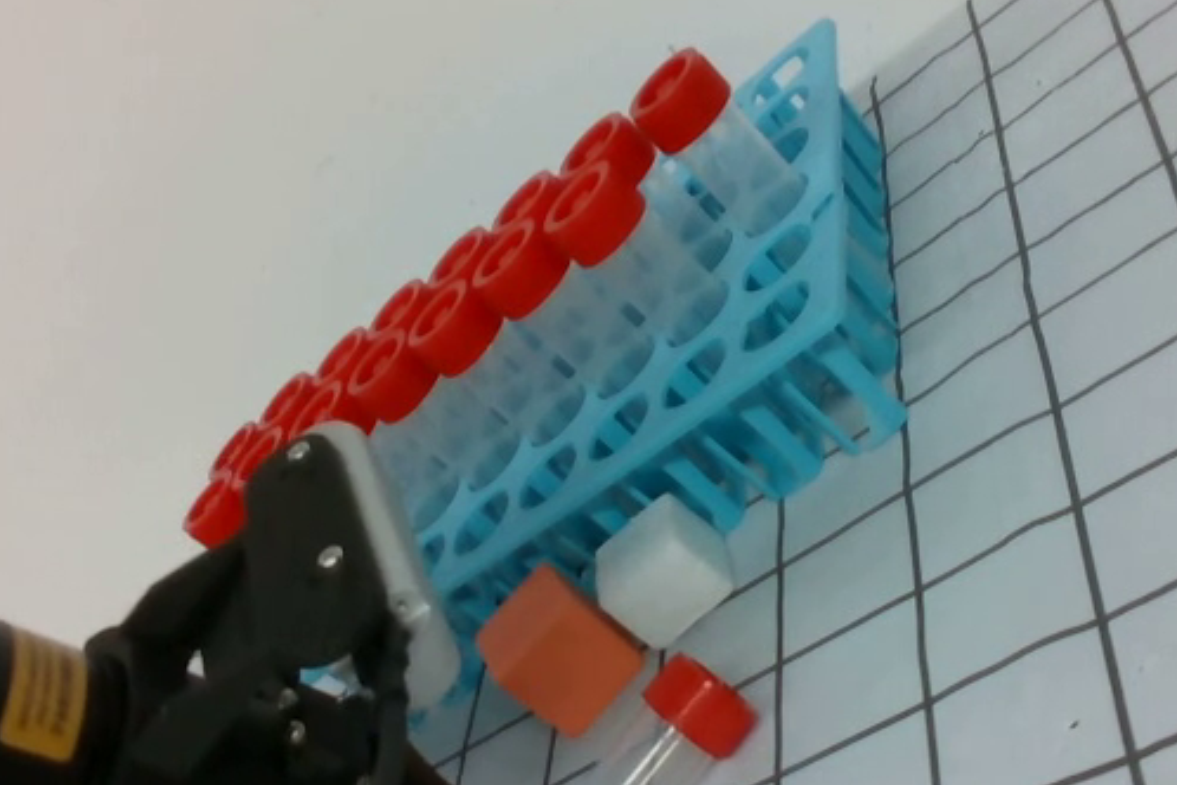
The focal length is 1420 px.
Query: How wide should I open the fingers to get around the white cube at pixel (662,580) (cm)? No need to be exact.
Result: about 4 cm
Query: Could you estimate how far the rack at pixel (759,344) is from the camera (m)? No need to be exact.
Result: about 0.44 m
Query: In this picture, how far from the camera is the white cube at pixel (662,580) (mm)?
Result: about 440 mm
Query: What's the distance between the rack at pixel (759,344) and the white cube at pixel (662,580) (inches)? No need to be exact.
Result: about 3 in
